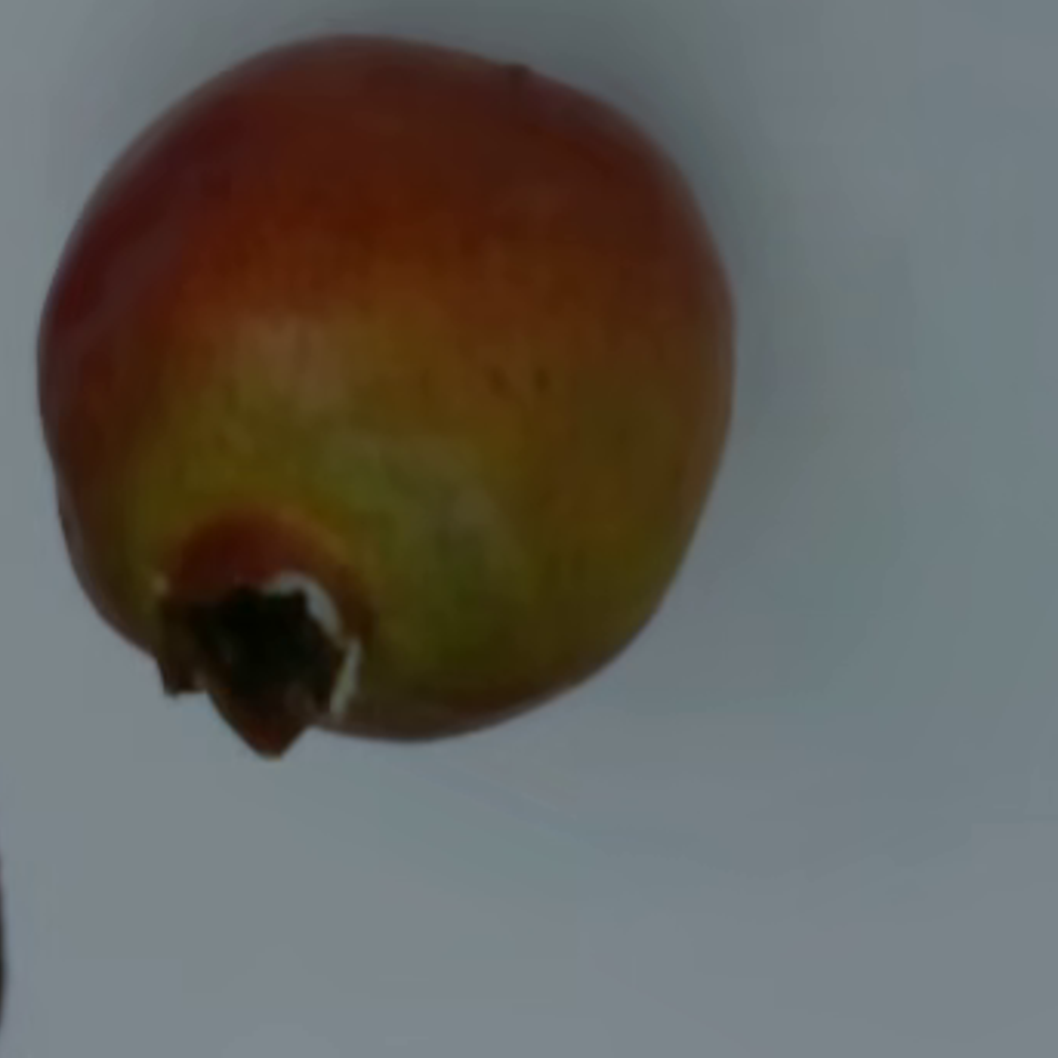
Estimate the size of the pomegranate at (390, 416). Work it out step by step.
Actual size ≈ 7.4 cm
Endpoints: (353, 38), (423, 738)
Apparent size = √((423 − 353)² + (738 − 38)²) = 703 px
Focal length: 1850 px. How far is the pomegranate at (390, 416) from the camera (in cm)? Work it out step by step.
Depth = focal length × actual size / apparent size = 1850 × 7.4 / 703 = 19.5 cm
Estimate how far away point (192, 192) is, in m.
0.181
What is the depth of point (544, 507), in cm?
18.2
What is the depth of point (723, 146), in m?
0.246
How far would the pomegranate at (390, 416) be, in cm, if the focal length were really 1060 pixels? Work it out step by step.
Depth = focal length × actual size / apparent size = 1060 × 7.4 / 703 = 11.2 cm
